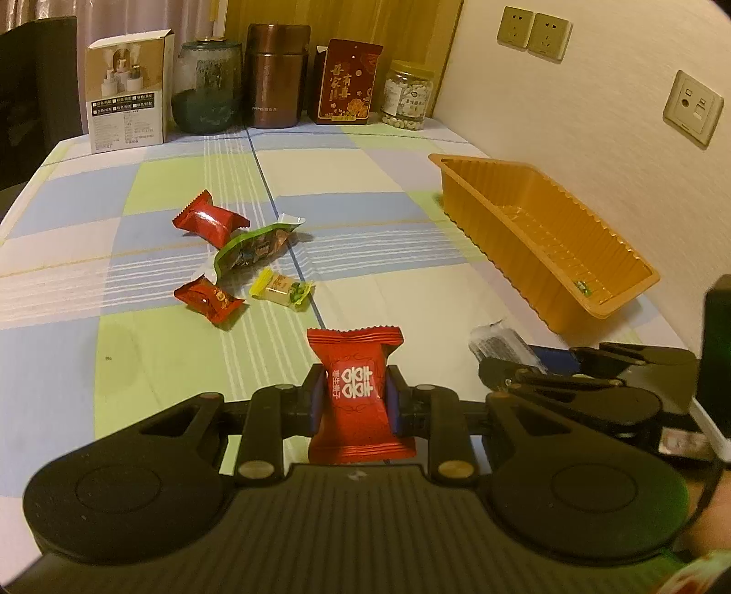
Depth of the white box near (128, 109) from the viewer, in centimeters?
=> About 38.3 centimeters from the camera.
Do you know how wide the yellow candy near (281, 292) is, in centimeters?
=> About 2.4 centimeters, judging by the image.
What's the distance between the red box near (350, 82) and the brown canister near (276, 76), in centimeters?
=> Looks like 13.9 centimeters.
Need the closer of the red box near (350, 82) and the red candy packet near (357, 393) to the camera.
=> The red candy packet.
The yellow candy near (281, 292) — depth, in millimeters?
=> Estimated at 262 millimeters.
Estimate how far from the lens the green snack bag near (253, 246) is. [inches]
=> It's about 10.9 inches away.
